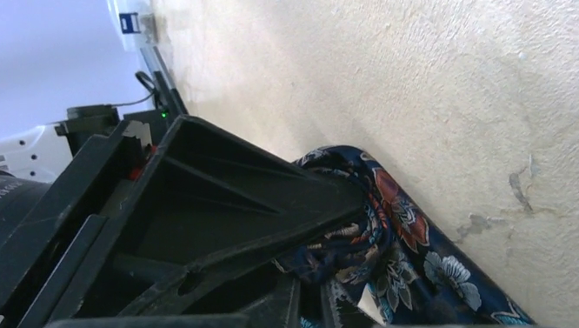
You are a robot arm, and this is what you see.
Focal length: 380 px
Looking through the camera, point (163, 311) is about 106 mm away.
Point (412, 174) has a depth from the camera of 138 mm.
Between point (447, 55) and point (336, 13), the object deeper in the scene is point (336, 13).
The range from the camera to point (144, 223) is 124 mm.
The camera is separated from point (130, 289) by 107 mm.
